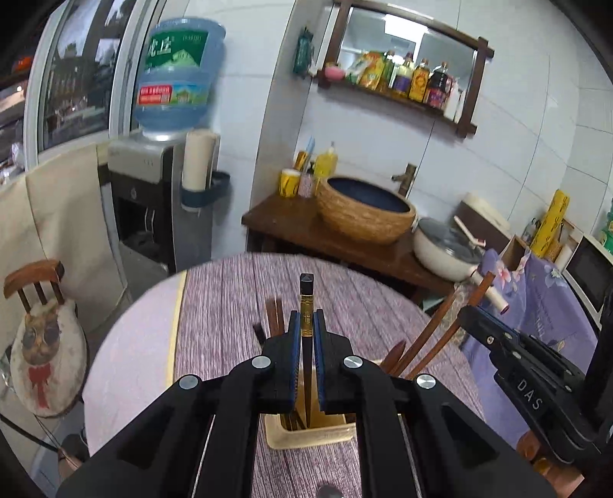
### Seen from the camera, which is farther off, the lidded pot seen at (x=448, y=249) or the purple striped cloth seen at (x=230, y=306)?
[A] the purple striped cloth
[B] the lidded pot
B

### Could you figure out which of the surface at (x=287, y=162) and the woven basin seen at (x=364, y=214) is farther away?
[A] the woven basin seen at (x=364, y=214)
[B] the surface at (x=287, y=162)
B

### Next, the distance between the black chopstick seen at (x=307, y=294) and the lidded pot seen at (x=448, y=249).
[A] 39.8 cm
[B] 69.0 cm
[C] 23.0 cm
B

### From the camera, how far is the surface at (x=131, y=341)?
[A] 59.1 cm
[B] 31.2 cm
B

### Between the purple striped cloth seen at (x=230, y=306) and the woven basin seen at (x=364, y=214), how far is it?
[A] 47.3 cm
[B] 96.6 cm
A

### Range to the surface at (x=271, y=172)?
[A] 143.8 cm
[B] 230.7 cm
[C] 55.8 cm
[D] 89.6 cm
D

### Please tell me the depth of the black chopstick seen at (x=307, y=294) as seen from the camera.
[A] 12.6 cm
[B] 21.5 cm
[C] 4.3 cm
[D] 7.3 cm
A

